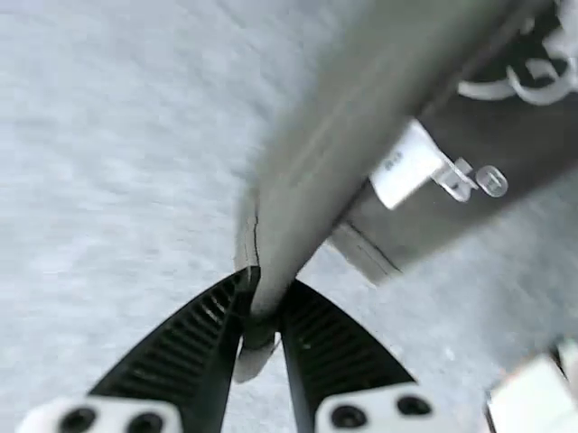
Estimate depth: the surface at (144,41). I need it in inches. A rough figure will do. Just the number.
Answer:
10
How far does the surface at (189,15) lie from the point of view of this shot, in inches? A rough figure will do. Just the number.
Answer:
10
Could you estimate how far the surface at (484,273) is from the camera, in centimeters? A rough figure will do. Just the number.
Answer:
25
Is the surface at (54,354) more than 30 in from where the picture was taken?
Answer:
No
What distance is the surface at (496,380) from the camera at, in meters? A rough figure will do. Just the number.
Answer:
0.26
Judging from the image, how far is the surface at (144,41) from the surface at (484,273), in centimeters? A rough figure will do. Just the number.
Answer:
25
